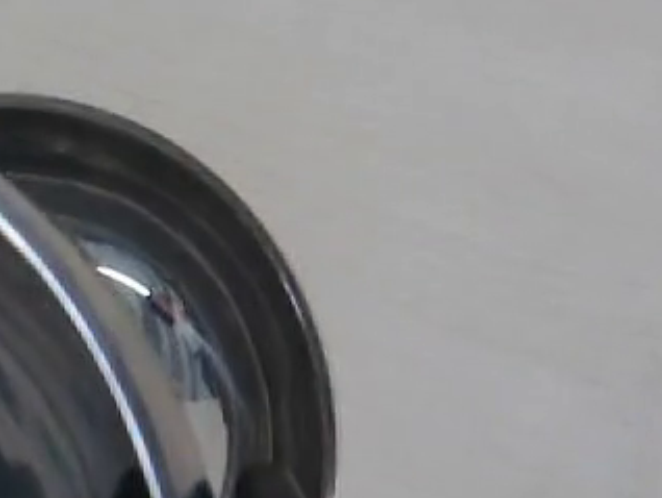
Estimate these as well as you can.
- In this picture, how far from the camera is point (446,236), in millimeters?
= 256
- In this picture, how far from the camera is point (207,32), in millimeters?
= 268
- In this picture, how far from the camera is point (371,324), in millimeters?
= 254
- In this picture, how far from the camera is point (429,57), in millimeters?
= 262
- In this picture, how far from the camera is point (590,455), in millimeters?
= 247
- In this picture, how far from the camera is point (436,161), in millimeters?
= 259
